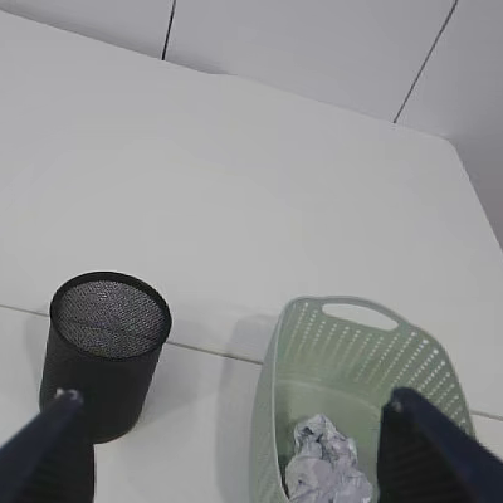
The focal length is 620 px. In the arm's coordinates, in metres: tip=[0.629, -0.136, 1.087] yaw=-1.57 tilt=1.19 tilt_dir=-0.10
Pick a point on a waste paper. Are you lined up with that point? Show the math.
Waste paper: pixel (330, 474)
Spot straight below the gripper: below the picture
Error right in the picture ≈ 0.150 m
Error up in the picture ≈ 0.137 m
Picture right, in the arm's axes = (cos(yaw), sin(yaw)) = (cos(-1.57), sin(-1.57)) = (0.001, -1.000)
Picture up, in the arm's axes = (-sin(yaw), cos(yaw)) = (1.000, 0.001)
Move = error right × picture right + error up × picture up = 0.150 × (0.001, -1.000) + 0.137 × (1.000, 0.001) = (0.137, -0.150) m
Target = tip + move = (0.629, -0.136) + (0.137, -0.150) = (0.766, -0.286) m
Distance to move = √(0.137² + (-0.150)²) = 0.203 m
Lined up (within 0.02 m)? 0.203 ≥ 0.02, so no
